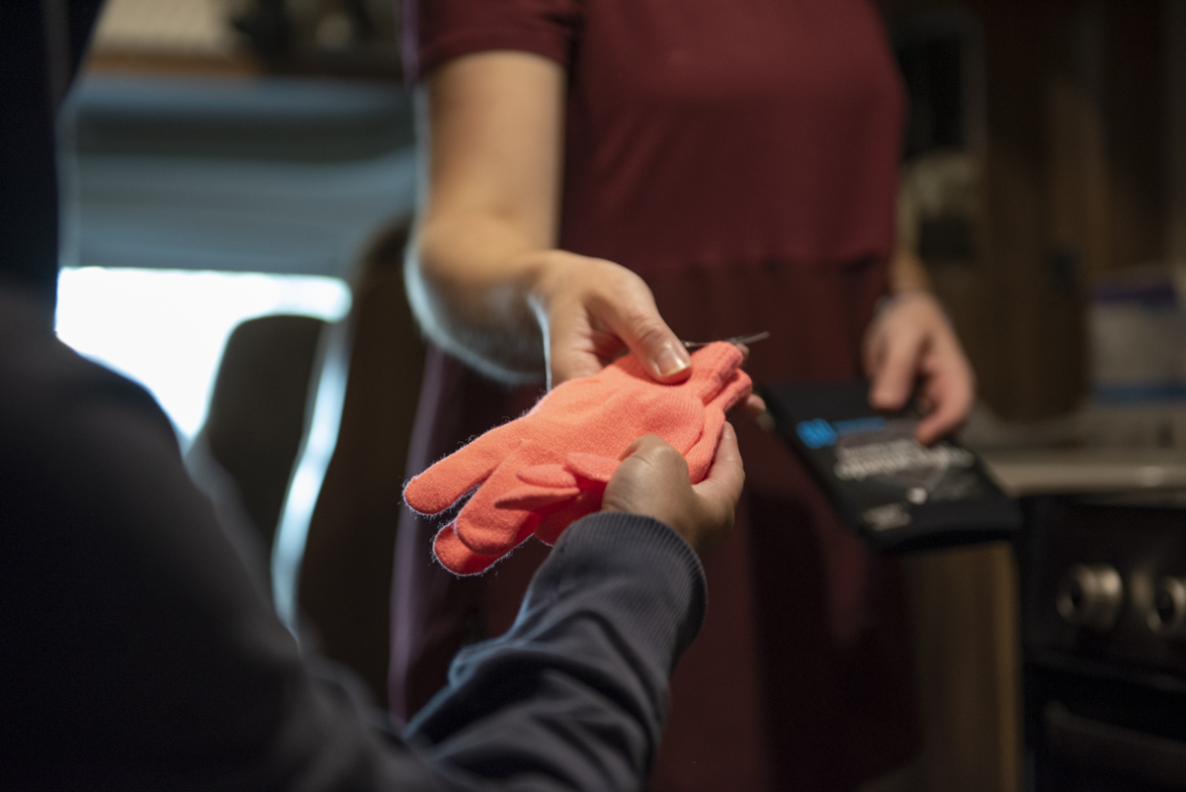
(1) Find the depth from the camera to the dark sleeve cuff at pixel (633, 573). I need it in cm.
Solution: 65.8 cm
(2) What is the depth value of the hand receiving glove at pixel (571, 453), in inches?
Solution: 27.2 in
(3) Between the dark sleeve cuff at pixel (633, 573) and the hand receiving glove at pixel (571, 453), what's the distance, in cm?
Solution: 7.4 cm
